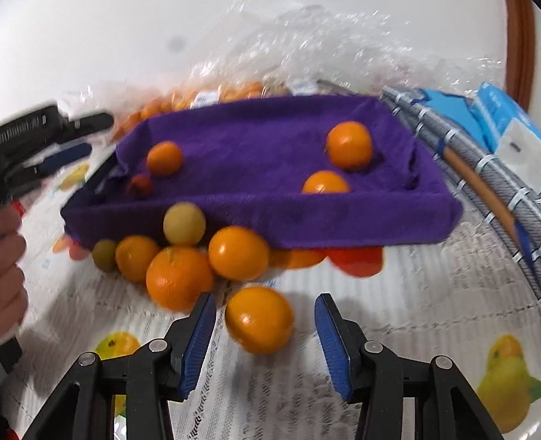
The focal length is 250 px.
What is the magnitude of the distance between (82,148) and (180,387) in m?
0.231

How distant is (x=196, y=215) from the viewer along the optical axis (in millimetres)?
142

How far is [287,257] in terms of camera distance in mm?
160

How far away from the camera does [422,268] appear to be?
0.139 meters

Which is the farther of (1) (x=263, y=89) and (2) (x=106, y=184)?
(1) (x=263, y=89)

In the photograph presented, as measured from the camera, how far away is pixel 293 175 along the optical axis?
213 millimetres

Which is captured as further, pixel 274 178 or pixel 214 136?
pixel 214 136

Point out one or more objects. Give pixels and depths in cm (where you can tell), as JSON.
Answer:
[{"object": "small red fruit", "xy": [140, 185], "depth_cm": 21.0}, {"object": "grey checked cloth", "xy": [533, 224]}, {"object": "purple towel", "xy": [260, 134], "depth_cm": 28.3}, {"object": "loose orange", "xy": [260, 319], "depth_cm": 10.5}]

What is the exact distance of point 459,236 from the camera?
0.150m

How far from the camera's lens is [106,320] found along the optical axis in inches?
5.35

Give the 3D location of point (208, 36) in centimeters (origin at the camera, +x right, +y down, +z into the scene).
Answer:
(-11.5, -35.6, 37.2)

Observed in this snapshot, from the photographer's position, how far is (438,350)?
0.326 feet

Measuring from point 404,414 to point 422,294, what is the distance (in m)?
0.073

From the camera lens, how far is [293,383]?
0.338ft

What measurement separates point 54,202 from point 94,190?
157mm

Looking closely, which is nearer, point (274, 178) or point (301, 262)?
point (301, 262)

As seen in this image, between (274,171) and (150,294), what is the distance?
0.148m

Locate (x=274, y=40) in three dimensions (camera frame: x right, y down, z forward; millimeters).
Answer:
(9, -317, 353)
